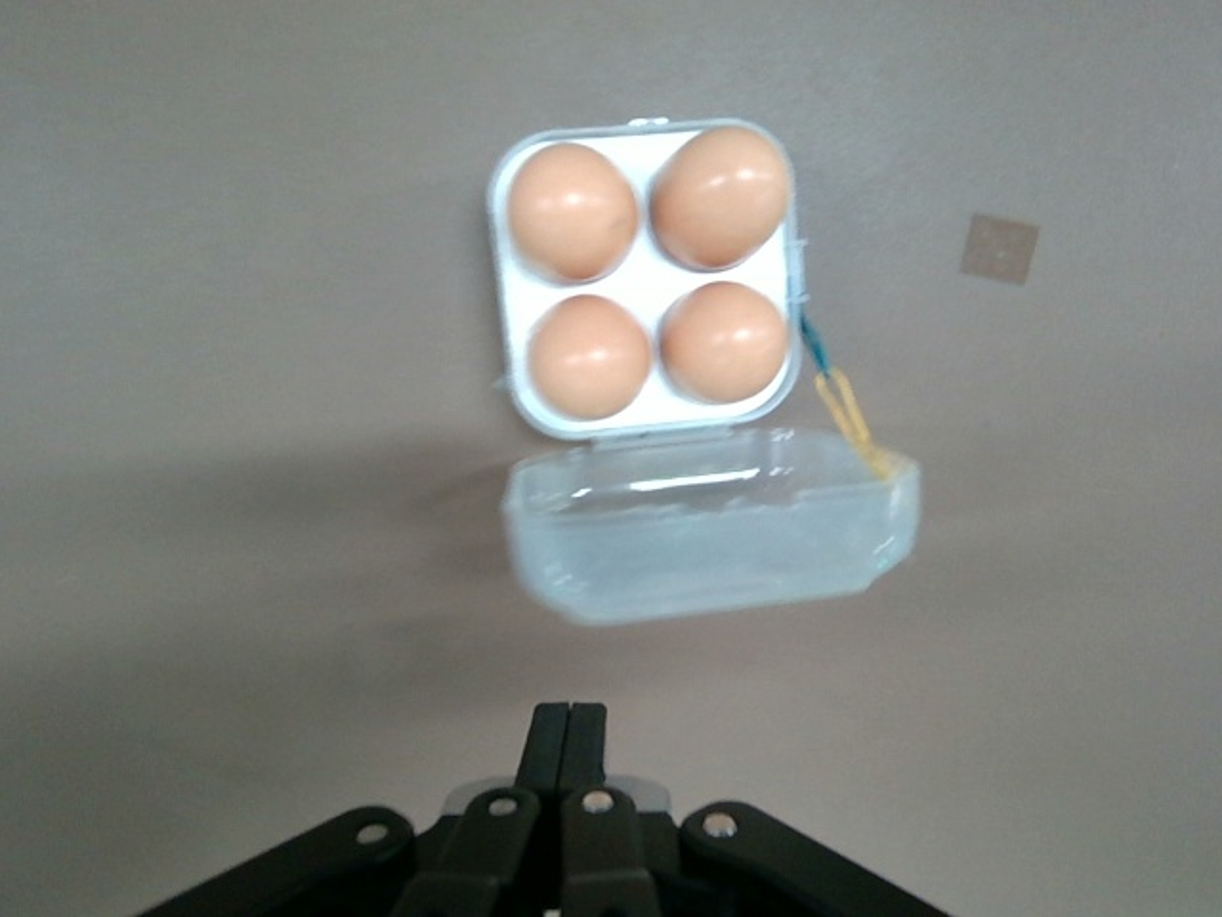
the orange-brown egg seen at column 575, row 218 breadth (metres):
0.041
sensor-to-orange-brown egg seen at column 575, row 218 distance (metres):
0.220
